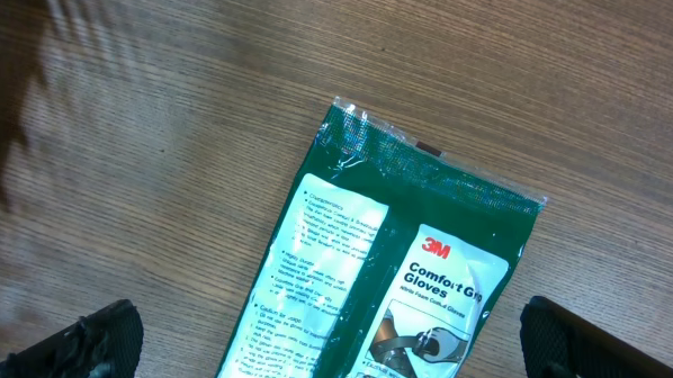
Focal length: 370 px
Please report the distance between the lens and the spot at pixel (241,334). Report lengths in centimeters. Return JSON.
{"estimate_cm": 20.1}

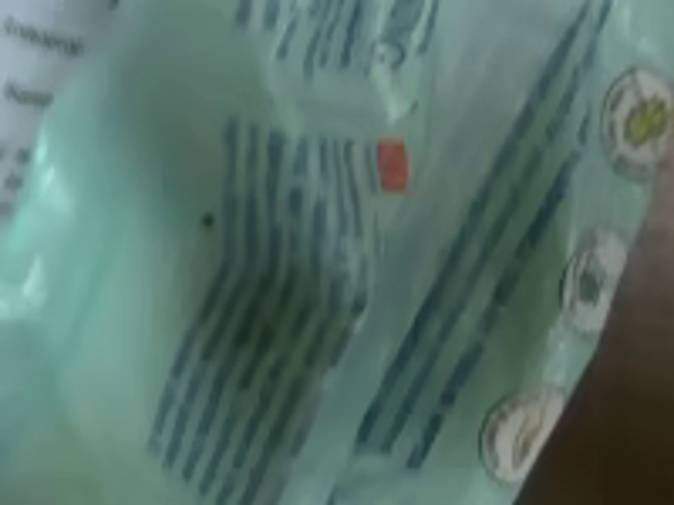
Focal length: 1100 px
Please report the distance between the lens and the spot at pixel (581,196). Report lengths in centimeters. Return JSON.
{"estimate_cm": 12.6}

